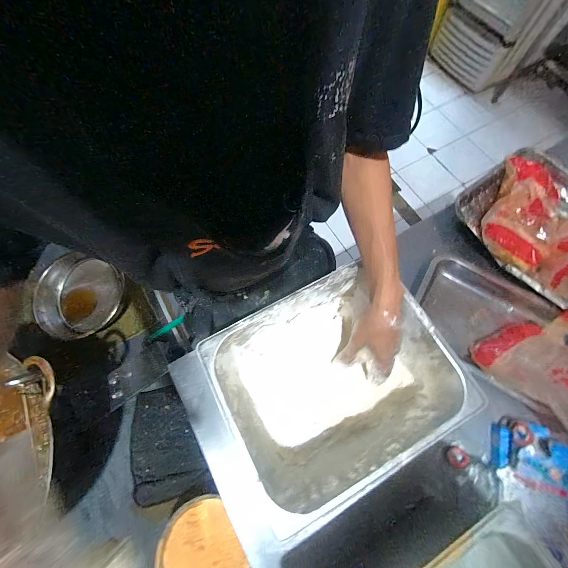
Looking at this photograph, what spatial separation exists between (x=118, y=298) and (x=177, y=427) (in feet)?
1.248

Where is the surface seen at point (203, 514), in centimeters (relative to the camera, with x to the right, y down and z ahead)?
(-17.6, 50.5, 54.9)

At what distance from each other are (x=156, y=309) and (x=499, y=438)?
81.0 centimetres

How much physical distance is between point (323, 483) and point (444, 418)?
0.186 meters

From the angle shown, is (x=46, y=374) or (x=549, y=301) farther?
(x=549, y=301)

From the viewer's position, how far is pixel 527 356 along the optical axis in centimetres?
44.6

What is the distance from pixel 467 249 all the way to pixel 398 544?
1.757 ft

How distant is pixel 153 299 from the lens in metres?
0.735

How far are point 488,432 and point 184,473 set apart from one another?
0.632 meters

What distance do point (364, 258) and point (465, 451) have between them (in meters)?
0.384

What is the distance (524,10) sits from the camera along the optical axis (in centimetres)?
127.1

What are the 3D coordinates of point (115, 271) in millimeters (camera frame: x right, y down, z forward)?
(-473, -35, 716)

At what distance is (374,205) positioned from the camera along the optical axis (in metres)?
0.343

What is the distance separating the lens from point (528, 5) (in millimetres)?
1259

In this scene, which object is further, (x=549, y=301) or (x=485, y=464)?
(x=549, y=301)

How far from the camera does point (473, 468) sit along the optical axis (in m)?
0.420

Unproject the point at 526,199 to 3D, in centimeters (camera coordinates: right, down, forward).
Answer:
(48.7, -16.9, 52.0)

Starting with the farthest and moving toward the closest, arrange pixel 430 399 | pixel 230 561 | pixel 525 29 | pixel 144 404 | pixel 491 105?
1. pixel 491 105
2. pixel 525 29
3. pixel 144 404
4. pixel 230 561
5. pixel 430 399

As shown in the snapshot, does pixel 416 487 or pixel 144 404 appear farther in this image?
pixel 144 404

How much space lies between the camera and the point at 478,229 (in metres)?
0.528

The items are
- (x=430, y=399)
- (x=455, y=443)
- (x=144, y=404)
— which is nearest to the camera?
(x=430, y=399)

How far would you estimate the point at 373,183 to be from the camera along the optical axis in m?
0.337

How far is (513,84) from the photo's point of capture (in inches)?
53.00
